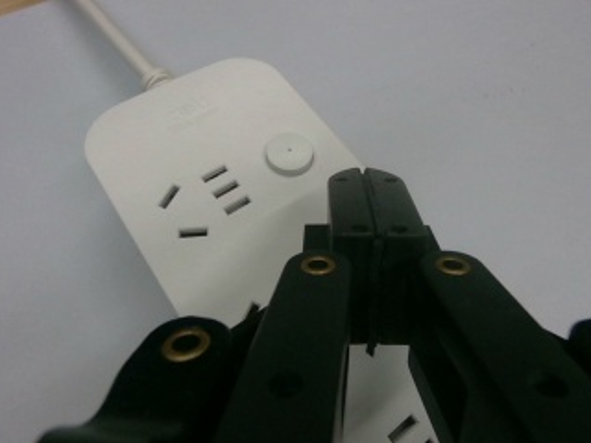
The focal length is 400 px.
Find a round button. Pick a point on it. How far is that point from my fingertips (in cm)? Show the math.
Where the fingertips would meet: at (352, 204), depth: about 10.8 cm
Round button: at (289, 148), depth: about 12.4 cm
Forward = object depth - fingertip depth = 12.4 - 10.8 = 1.6 cm
Right of the fingertips: about -1.9 cm
Down from the fingertips: about -1.8 cm
Distance = sqrt(forward^2 + right^2 + down^2) = sqrt(1.6^2 + (-1.9)^2 + (-1.8)^2) = 3.1 cm
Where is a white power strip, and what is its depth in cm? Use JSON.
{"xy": [215, 155], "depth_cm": 12.2}
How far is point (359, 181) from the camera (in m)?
0.103
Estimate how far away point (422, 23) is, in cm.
20.7
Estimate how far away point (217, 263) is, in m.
0.107
